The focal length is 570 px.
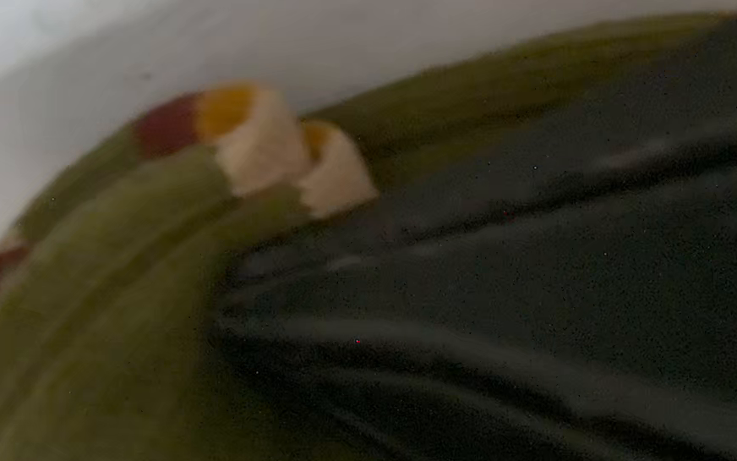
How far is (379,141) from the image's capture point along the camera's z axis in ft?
0.261

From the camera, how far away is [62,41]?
7.4cm

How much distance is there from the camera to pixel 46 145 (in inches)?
3.09

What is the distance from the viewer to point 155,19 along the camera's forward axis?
0.074m

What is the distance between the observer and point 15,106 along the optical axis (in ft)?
0.250

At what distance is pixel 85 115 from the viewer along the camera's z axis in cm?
7.7

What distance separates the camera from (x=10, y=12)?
7.2cm

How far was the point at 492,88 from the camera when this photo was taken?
79 mm
